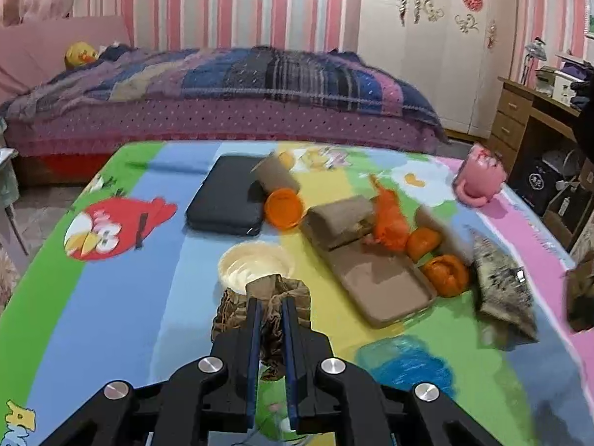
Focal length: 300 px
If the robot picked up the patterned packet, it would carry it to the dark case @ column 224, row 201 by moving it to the left in the frame.
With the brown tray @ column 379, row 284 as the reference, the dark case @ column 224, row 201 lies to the left in the picture.
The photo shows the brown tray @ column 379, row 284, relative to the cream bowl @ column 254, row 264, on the right.
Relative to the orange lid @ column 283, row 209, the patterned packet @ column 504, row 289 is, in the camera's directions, 8 inches right, 3 inches down and 4 inches back.
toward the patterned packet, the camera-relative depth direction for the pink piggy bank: closer
